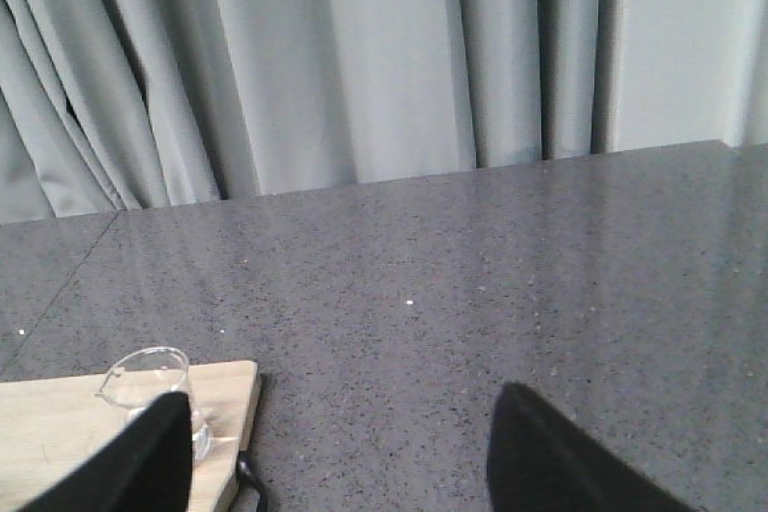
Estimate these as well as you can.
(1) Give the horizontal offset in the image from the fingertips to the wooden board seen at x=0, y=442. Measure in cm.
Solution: left 22.4 cm
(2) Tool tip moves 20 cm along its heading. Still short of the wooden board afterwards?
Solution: yes
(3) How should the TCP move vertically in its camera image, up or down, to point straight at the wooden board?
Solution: down
